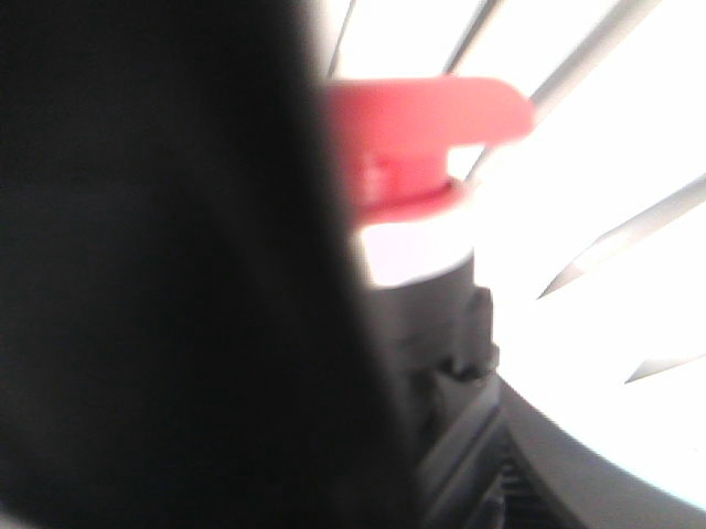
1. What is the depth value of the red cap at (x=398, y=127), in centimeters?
6.3 cm or so.
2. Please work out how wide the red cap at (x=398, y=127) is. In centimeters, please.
Just about 1.5 cm.
